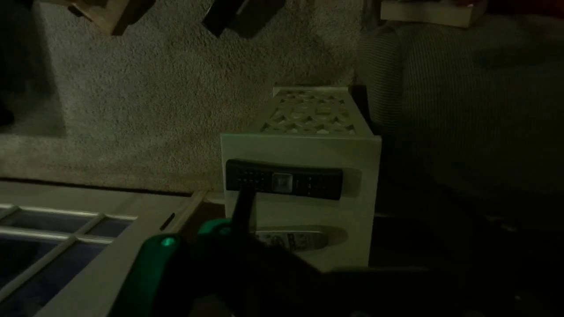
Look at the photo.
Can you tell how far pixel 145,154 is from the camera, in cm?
137.4 centimeters
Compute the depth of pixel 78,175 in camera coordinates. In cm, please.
144.9 centimeters
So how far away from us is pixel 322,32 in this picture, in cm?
113.7 centimeters
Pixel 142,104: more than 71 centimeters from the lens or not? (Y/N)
Y
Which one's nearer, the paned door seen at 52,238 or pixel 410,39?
Pixel 410,39
